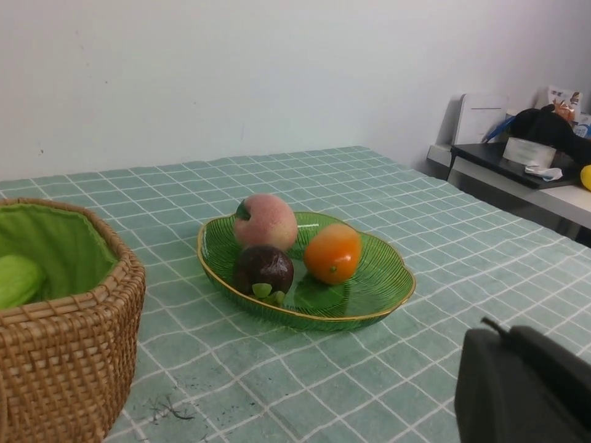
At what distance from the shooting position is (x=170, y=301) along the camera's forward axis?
57.6cm

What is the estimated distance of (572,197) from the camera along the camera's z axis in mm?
1197

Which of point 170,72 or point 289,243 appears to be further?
point 170,72

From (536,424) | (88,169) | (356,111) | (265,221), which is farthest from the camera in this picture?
(356,111)

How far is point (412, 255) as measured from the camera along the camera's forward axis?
78.9 cm

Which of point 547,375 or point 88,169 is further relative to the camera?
point 88,169

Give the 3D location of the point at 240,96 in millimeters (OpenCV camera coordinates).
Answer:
(-95, -215, 955)

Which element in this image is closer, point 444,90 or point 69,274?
point 69,274

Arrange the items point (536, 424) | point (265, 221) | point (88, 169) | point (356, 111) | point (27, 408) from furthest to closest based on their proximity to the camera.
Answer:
1. point (356, 111)
2. point (88, 169)
3. point (265, 221)
4. point (27, 408)
5. point (536, 424)

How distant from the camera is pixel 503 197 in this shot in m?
1.32

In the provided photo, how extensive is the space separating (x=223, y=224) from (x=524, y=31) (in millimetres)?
1171

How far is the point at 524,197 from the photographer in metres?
1.23

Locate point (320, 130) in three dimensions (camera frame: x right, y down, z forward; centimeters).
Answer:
(5.0, -18.5, 112.6)

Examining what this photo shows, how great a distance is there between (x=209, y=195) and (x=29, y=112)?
0.27m

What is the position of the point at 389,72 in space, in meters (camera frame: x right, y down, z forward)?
(0.198, -0.314, 1.186)

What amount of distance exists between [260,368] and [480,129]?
3.794ft

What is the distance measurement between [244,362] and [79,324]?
215 millimetres

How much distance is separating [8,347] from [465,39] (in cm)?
125.6

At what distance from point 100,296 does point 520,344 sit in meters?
0.29

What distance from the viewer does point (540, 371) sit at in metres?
0.09

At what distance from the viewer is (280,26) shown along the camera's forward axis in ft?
3.10

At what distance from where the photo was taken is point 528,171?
1244 millimetres

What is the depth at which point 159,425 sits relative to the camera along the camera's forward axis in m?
0.43
